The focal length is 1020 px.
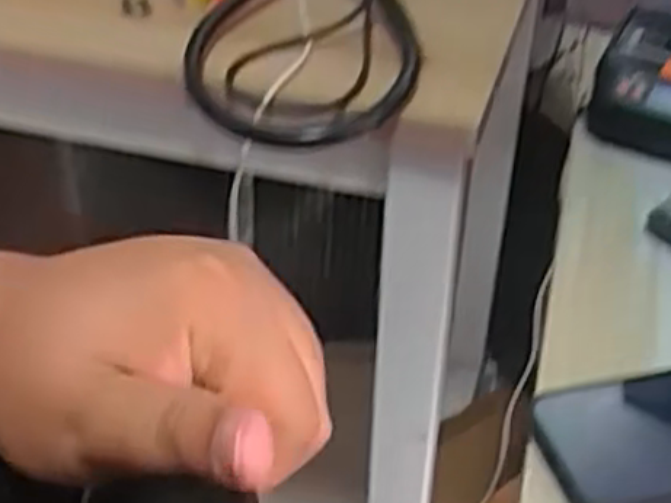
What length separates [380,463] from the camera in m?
0.883

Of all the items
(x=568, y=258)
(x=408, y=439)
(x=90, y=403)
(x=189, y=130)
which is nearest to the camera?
(x=90, y=403)

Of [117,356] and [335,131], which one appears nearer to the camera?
[117,356]

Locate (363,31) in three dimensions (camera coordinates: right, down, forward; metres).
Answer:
(0.020, -0.156, 0.744)

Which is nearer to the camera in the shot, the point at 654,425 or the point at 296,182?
the point at 654,425

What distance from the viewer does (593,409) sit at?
0.442m

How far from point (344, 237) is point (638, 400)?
34.2cm

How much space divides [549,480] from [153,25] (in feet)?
1.534

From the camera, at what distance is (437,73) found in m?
0.725

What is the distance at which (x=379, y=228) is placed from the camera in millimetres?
740

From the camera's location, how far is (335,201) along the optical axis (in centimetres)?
72.8

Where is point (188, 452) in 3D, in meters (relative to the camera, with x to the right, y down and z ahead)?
(-0.035, 0.048, 0.243)

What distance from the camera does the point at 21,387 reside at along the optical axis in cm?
27.2

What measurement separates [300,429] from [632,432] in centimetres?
20.8

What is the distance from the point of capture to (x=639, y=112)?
615 mm

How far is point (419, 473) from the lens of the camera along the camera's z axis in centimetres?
87.3

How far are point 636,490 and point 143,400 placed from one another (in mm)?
237

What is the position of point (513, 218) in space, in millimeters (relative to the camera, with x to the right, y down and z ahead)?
(239, -43, 1369)

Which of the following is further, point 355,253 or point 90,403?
point 355,253

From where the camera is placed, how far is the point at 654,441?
42.3cm

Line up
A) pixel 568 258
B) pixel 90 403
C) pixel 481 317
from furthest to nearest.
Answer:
pixel 481 317 > pixel 568 258 > pixel 90 403

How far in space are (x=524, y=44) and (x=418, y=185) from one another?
27.4cm

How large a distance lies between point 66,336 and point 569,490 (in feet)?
0.759
